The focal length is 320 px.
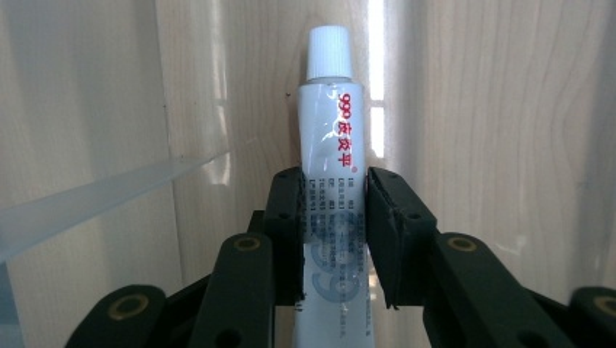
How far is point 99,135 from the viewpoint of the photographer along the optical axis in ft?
0.398

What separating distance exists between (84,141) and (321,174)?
0.097 meters

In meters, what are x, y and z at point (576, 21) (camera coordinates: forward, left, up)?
(0.115, -0.098, 0.056)

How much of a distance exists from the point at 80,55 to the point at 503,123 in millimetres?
162

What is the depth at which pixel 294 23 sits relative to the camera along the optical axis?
114 mm

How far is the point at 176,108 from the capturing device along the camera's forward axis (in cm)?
11.9

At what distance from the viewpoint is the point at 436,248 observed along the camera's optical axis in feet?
0.227

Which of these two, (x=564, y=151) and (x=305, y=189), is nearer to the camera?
(x=305, y=189)

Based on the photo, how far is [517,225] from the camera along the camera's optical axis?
0.430 ft

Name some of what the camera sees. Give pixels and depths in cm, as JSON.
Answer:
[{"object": "white tube", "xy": [330, 180], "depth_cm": 9.1}]

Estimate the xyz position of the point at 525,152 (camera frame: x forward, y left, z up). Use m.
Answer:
(0.125, -0.087, 0.008)

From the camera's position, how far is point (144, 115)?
0.393 ft

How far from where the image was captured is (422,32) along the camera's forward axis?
0.116m

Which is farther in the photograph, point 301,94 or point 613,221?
point 613,221

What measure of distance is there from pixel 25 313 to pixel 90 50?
118 mm

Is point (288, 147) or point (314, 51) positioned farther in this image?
point (288, 147)

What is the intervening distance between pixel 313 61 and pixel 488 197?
3.65 inches

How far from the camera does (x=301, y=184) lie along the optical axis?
92 millimetres
